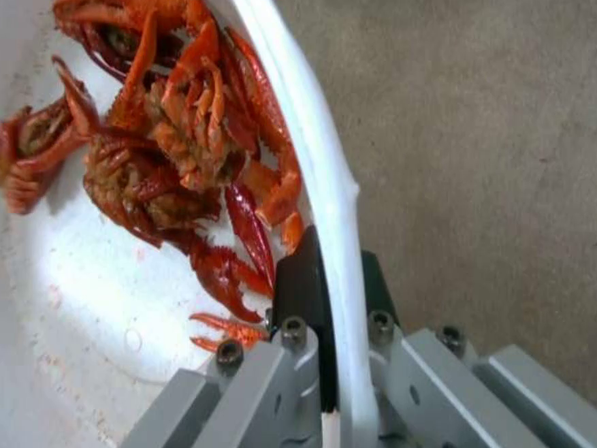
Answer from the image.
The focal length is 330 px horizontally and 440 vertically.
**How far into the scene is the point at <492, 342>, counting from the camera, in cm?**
69.4

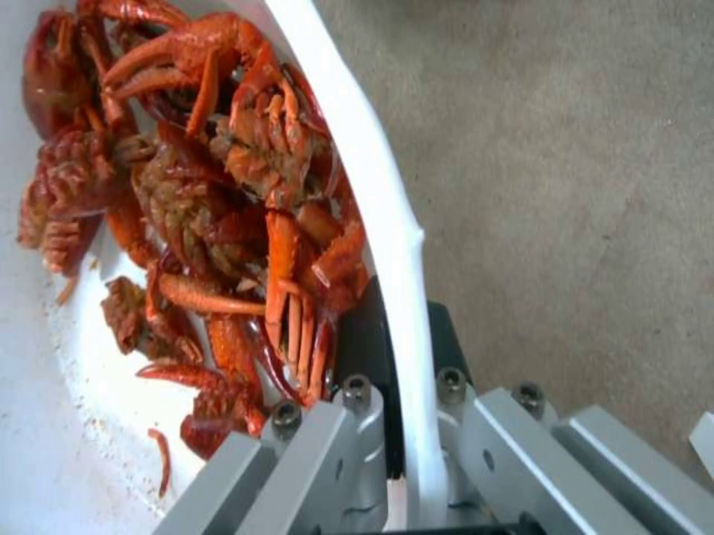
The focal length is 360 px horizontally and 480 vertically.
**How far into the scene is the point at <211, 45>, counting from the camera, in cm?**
13.5

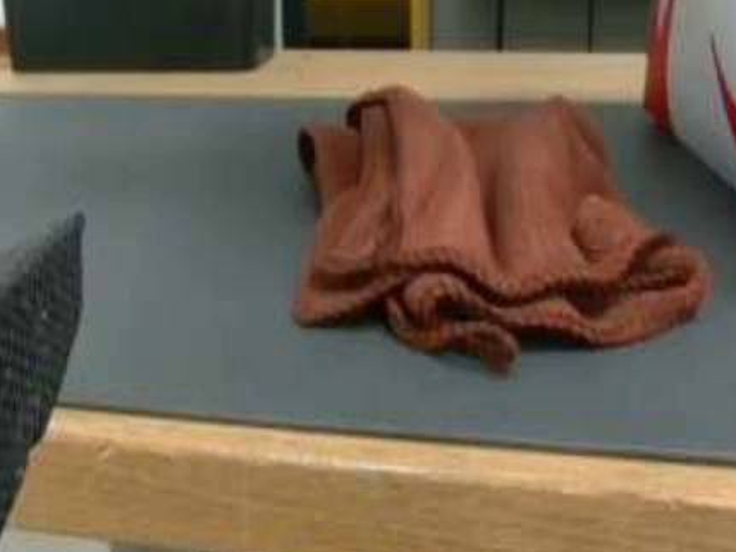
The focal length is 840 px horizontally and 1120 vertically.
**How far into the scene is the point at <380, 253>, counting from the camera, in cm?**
26.4

